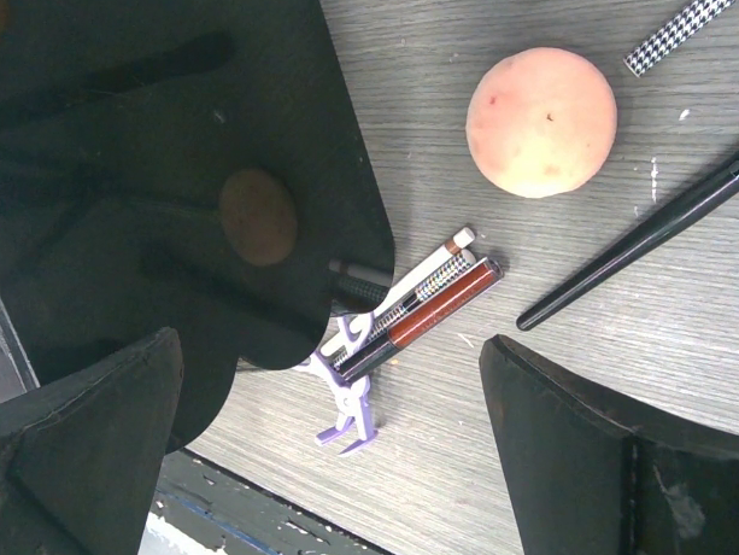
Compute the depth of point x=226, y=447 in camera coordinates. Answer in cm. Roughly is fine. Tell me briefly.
The z-distance from the camera to point x=226, y=447 is 42 centimeters.
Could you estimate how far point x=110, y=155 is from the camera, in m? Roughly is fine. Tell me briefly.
Relative to the camera, point x=110, y=155 sits at a depth of 0.15 meters.
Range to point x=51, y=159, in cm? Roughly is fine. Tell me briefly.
Measured from the camera, point x=51, y=159 is 13 centimeters away.
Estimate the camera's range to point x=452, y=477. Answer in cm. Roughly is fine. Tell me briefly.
Measured from the camera, point x=452, y=477 is 31 centimeters away.
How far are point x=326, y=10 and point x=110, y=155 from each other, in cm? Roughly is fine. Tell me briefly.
The direct distance between point x=326, y=10 and point x=110, y=155 works out to 15 centimeters.
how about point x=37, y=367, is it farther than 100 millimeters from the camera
yes
